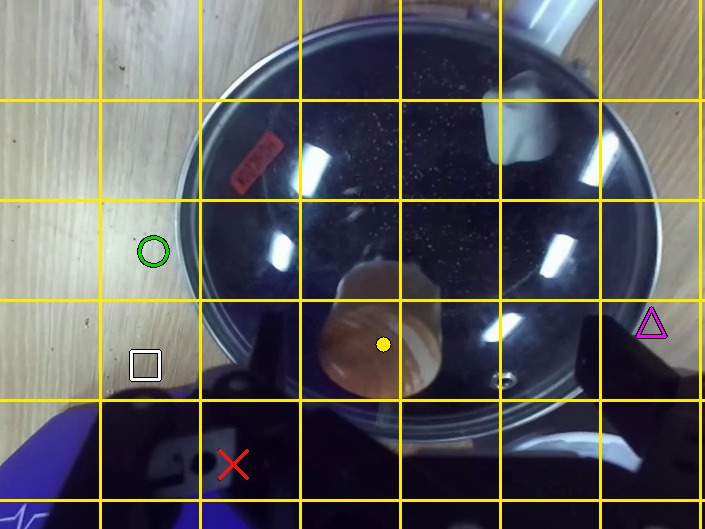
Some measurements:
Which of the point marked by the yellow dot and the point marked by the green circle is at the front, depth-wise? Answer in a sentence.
Depth-wise, of the point marked by the yellow dot and the point marked by the green circle, the nearer is the point marked by the yellow dot.
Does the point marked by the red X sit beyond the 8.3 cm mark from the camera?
Yes.
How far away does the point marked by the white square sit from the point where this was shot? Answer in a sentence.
The estimated depth of the point marked by the white square from the camera is 36.8 cm.
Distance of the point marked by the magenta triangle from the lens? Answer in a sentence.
The distance from the camera to the point marked by the magenta triangle is 28.1 cm.
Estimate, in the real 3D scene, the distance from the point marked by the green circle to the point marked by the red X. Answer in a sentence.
Measured in 3D, the distance from the point marked by the green circle to the point marked by the red X is 23.0 cm.
